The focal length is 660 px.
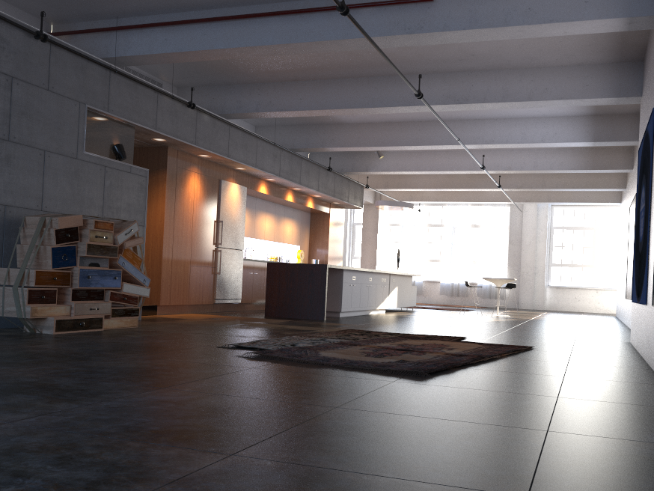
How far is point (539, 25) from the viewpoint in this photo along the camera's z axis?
696 centimetres

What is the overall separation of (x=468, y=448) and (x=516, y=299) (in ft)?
70.7

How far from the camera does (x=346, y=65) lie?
10222 mm

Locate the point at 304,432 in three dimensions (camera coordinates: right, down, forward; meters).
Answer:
(-0.10, 0.83, 2.92)

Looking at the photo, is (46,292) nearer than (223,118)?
Yes

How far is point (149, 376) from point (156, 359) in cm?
91

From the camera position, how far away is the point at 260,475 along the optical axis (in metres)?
2.27

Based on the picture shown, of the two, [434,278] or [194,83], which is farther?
[434,278]

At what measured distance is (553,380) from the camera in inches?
193

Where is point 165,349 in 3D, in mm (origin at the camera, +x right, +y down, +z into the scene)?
(-1442, 932, 6014)

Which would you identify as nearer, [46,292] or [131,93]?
[46,292]

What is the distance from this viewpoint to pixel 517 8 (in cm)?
702

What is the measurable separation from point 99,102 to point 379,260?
1490 centimetres

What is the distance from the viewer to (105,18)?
29.5 feet

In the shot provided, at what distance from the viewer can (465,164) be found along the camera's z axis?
1585 centimetres

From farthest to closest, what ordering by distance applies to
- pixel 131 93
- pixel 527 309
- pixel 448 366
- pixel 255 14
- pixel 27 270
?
1. pixel 527 309
2. pixel 131 93
3. pixel 255 14
4. pixel 27 270
5. pixel 448 366

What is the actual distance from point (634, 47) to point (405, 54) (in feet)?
10.1

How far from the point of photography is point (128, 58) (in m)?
8.99

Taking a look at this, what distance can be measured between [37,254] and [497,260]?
745 inches

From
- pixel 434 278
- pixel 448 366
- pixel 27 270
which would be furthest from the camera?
pixel 434 278

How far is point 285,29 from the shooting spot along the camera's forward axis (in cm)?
804

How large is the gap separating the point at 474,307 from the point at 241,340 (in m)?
15.9

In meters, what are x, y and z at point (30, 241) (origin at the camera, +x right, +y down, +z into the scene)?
(-3.15, -0.04, 7.28)
